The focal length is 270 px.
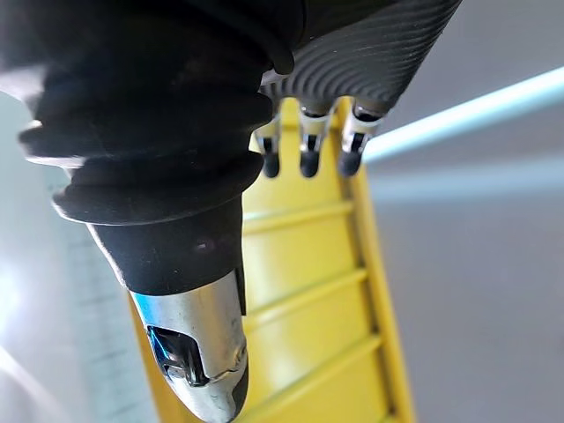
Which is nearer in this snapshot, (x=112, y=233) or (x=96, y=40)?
(x=96, y=40)

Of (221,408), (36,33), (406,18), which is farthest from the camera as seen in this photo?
(221,408)

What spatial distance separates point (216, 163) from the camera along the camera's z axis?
0.067 m

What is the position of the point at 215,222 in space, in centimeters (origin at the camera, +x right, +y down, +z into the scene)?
(-1.7, 0.0, 7.6)

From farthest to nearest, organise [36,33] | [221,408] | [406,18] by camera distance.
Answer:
[221,408]
[406,18]
[36,33]

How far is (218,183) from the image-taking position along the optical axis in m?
0.066

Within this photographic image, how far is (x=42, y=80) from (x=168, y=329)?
7.4cm

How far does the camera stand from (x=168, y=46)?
0.161 ft

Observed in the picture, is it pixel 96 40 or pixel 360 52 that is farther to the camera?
pixel 360 52

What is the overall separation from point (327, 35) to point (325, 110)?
0.196 ft

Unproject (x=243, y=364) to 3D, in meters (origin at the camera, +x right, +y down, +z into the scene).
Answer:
(-0.013, 0.056, 0.105)

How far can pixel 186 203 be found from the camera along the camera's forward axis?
65mm

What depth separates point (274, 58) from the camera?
0.071 m

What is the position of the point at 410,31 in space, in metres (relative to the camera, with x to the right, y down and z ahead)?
(0.039, -0.056, 0.078)

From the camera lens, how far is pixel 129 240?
0.243ft

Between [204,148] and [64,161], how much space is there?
32mm

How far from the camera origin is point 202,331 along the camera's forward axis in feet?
0.292

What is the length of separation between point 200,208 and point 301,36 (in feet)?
0.174

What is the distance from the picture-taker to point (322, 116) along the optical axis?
14.2 centimetres

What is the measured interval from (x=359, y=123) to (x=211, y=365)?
138 millimetres

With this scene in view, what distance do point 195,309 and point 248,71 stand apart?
7.1cm

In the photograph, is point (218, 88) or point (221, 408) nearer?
point (218, 88)

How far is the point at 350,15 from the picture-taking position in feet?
0.223
